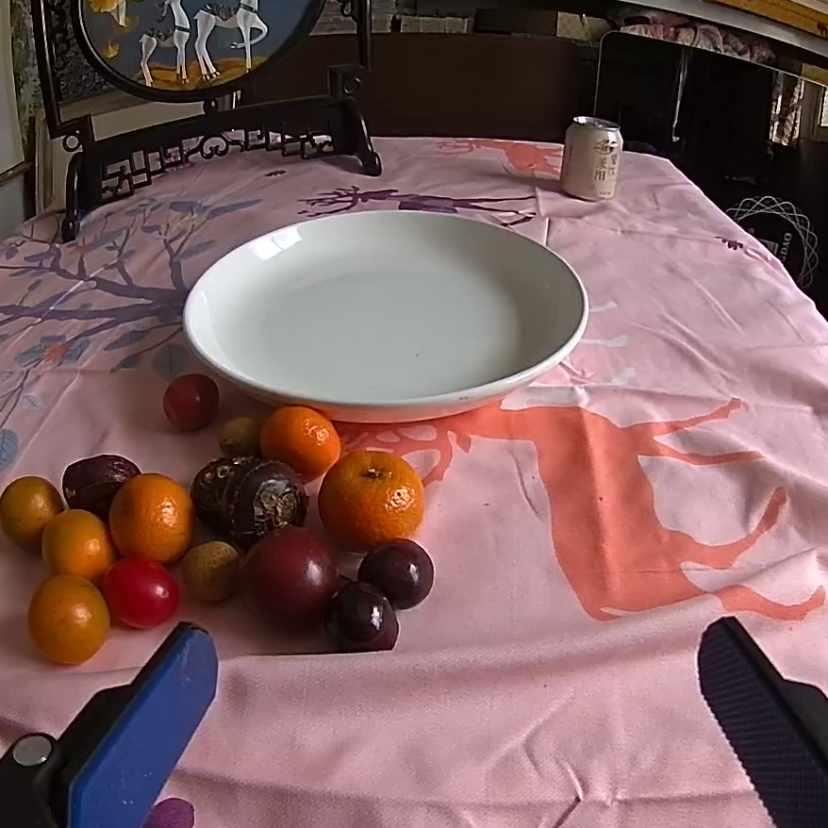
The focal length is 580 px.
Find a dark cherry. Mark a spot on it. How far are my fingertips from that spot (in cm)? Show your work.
Where the fingertips would meet: pixel (464, 620), depth ≈ 12.9 cm
Dark cherry: pixel (402, 570), depth ≈ 21.5 cm
Forward = object depth − fingertip depth = 21.5 − 12.9 = 8.6 cm
Right of the fingertips ≈ -2.3 cm
Down from the fingertips ≈ 0.5 cm
Total distance = √(forward² + right² + down²) = √(8.6² + (-2.3)² + 0.5²) = 8.9 cm
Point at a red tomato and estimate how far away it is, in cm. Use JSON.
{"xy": [140, 591], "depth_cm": 20.0}
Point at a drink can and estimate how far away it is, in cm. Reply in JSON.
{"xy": [590, 148], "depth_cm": 55.2}
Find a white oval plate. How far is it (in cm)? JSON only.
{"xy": [381, 314], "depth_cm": 37.5}
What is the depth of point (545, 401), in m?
0.326
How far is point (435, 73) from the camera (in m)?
1.113
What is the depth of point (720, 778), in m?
0.169
